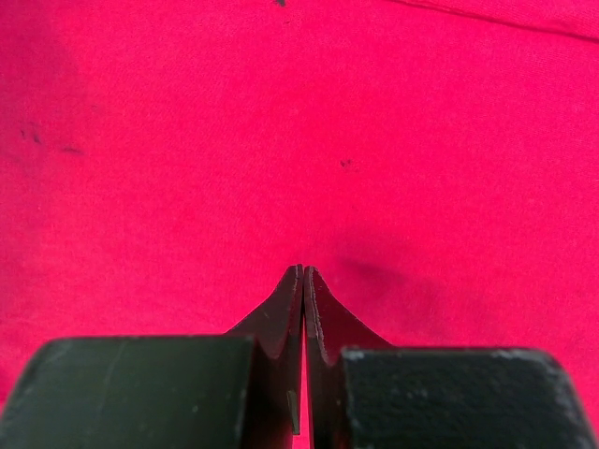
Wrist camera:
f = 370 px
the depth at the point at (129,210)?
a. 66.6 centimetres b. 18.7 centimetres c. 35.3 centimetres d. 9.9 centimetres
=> b. 18.7 centimetres
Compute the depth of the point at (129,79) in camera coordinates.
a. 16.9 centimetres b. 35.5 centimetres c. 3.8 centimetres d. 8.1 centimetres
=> a. 16.9 centimetres
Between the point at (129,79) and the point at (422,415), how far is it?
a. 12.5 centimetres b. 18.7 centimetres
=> b. 18.7 centimetres
